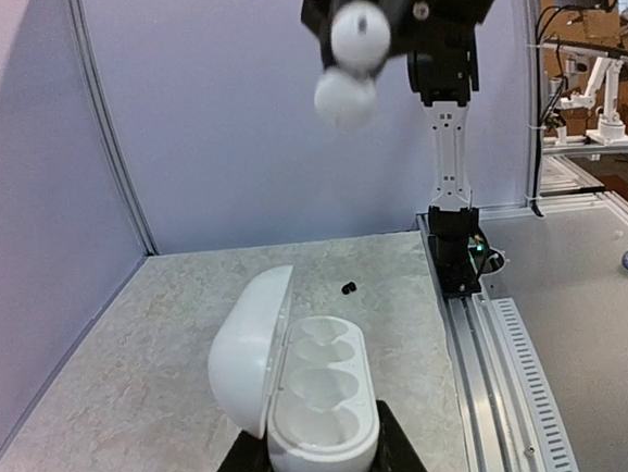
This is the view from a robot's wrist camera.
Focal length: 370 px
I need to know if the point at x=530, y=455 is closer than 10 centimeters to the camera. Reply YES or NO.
NO.
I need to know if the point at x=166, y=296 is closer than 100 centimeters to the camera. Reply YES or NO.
YES.
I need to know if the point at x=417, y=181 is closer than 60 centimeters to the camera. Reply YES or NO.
NO.
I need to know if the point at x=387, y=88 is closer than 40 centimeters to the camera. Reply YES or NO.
NO.
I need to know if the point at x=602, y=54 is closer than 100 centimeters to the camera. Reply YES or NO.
YES.
